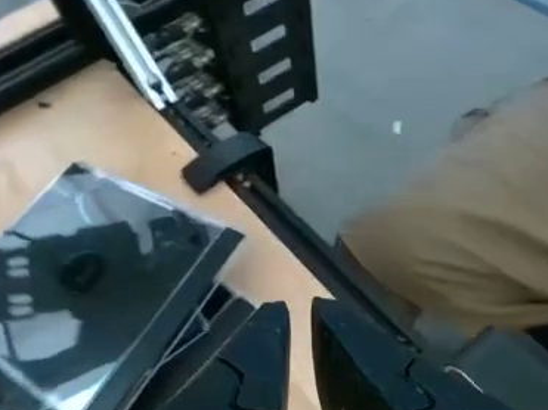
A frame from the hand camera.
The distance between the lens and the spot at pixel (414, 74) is 1.624 metres.
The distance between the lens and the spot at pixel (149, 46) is 0.477 metres.
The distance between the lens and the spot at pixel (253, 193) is 0.319 metres.
